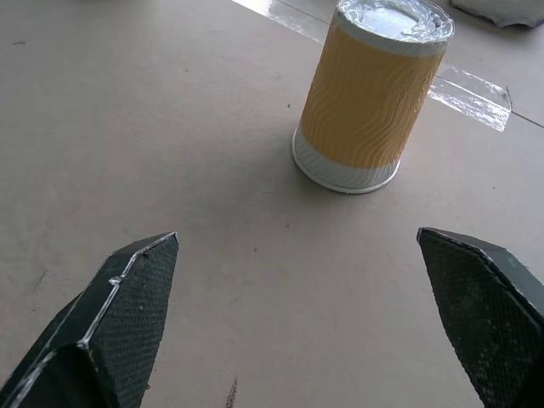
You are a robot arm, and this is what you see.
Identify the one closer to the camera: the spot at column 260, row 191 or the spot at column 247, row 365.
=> The spot at column 247, row 365
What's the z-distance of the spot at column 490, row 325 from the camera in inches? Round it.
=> 3 in
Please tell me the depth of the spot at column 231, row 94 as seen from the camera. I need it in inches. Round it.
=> 10 in
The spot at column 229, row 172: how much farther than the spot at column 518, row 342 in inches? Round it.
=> 5 in
